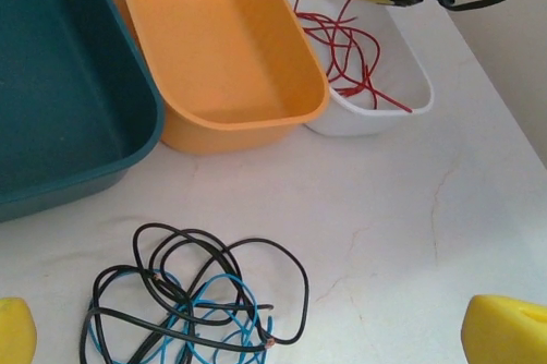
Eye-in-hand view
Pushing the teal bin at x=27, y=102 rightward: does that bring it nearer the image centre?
Yes
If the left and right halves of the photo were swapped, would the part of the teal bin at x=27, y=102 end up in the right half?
Yes
